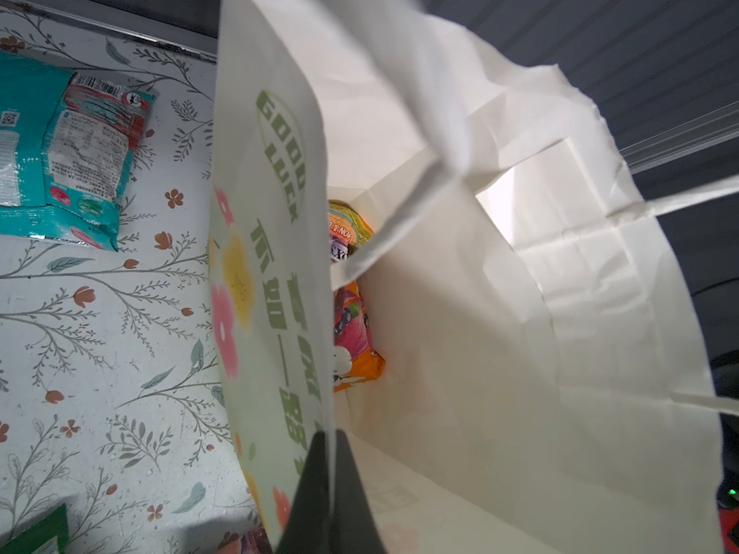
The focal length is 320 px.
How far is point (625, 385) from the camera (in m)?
0.146
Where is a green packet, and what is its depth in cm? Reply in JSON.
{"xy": [37, 535], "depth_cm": 22.8}
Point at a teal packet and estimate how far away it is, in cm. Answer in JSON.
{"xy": [31, 161], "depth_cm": 23.6}
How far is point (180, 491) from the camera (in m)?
0.274
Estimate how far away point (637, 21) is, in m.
0.355
